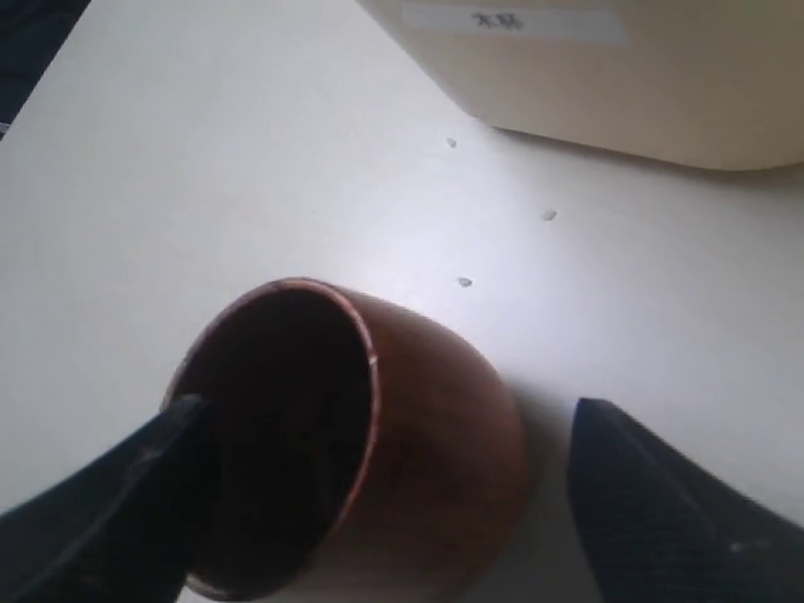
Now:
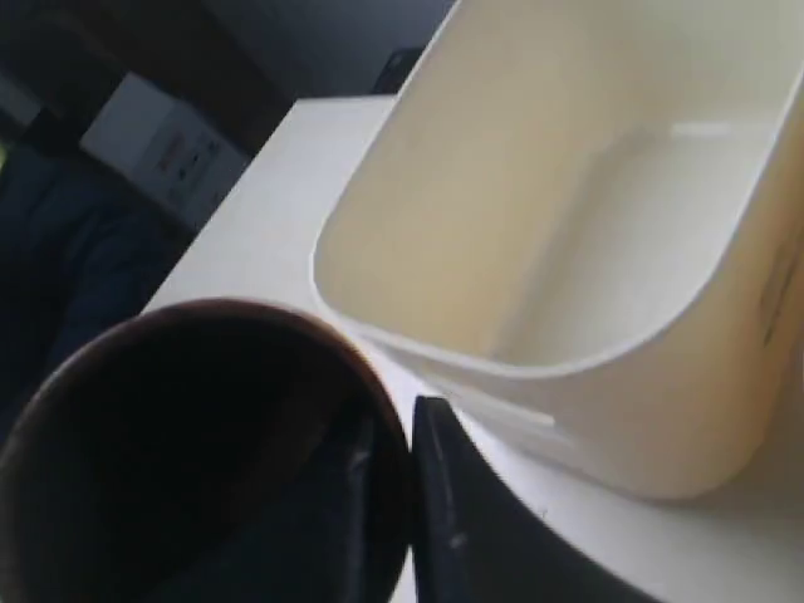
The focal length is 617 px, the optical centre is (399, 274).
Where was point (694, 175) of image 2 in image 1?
out of view
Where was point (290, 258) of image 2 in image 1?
out of view
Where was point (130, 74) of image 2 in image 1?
out of view
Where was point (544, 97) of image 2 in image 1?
out of view
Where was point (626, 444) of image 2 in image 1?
[686, 42]
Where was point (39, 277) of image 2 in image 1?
out of view
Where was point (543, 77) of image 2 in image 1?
out of view
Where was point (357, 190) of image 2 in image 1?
out of view
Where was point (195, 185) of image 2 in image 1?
out of view
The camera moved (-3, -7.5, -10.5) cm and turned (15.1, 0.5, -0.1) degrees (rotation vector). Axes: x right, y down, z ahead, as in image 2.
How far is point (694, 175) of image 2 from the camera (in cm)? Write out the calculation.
Same point in image 1: out of view, so can't triangulate
Estimated depth ≈ 36.8 cm
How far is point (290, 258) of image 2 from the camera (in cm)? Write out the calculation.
Same point in image 1: out of view, so can't triangulate
Estimated depth ≈ 58.2 cm
